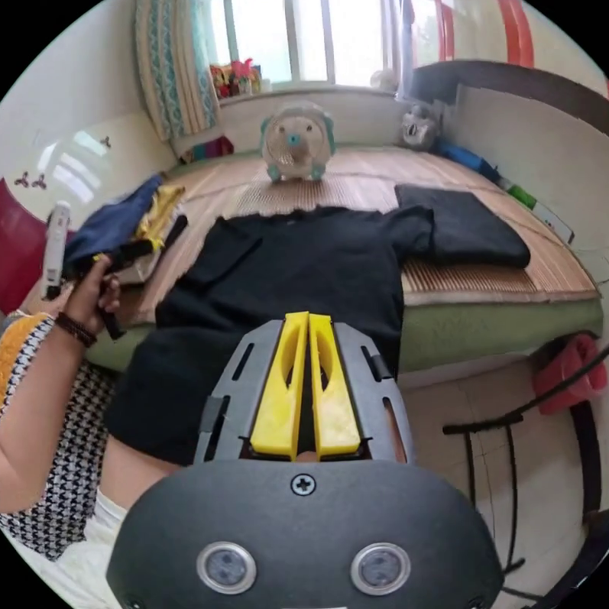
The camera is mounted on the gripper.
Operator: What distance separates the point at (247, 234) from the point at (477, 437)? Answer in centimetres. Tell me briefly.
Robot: Around 114.3 cm, point to point.
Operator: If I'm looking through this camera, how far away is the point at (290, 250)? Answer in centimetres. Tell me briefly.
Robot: 50.0 cm or so.
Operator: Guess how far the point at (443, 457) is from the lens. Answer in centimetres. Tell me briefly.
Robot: Looks like 57.9 cm.
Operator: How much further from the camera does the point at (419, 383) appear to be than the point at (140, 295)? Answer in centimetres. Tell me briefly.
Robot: By about 26.4 cm.
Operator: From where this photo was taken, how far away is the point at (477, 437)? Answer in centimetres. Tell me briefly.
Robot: That's 59.4 cm.
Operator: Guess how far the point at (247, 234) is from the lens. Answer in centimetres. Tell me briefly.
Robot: 55.8 cm from the camera.
